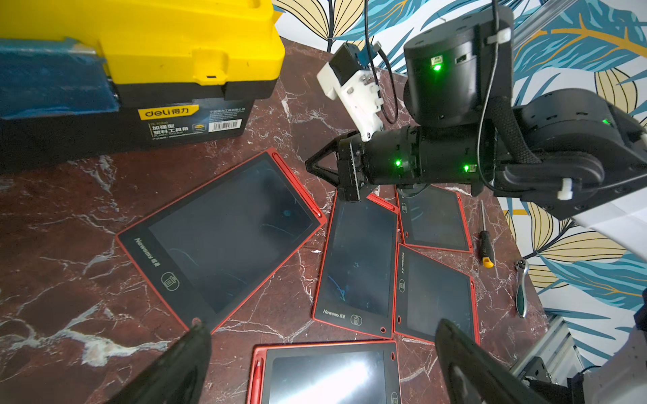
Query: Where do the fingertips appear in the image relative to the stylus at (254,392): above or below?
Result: Above.
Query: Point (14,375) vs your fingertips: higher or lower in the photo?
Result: Lower.
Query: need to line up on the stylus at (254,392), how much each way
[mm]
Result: 76 millimetres left and 205 millimetres down.
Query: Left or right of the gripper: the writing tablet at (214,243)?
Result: Left.
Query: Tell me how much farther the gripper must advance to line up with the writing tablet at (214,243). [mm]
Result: 166 millimetres.
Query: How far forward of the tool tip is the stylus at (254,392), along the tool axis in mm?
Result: 73 millimetres.
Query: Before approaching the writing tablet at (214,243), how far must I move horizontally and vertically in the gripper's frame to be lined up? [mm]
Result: 134 millimetres left and 83 millimetres down.
